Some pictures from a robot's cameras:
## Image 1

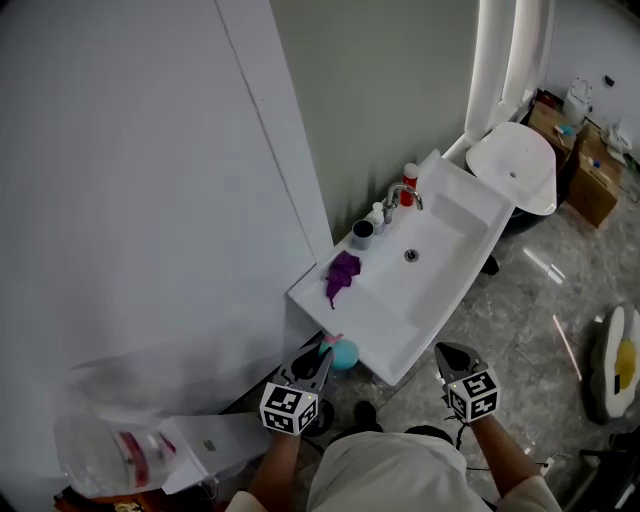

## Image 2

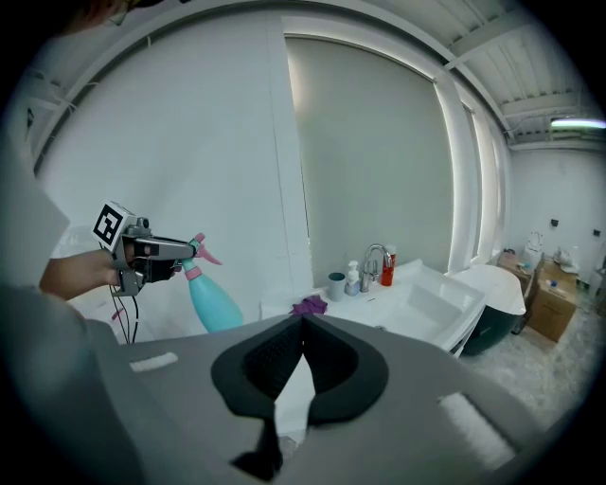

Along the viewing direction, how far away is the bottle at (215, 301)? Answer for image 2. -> 23.9 cm
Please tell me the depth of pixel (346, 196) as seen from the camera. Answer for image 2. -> 77.2 cm
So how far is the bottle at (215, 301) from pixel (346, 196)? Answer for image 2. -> 76.9 cm
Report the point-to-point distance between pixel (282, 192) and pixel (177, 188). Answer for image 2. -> 45.9 cm
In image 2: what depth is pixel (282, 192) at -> 55.8 cm
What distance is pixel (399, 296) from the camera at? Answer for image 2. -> 65.6 cm
